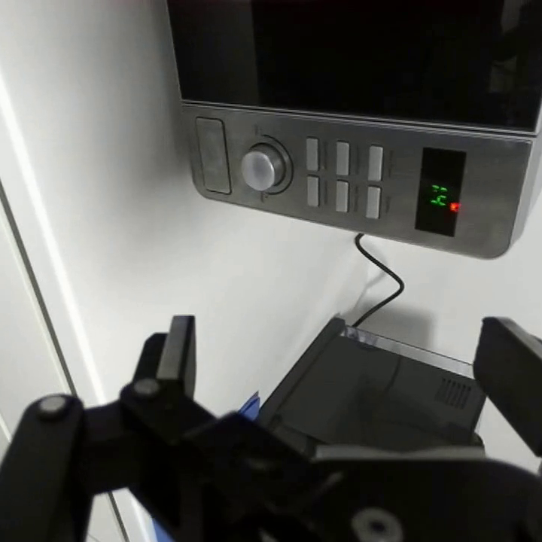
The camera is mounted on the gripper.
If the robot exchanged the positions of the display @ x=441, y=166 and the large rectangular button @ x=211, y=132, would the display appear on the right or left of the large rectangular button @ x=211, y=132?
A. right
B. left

B

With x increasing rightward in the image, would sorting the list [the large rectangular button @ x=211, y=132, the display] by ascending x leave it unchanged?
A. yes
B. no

A

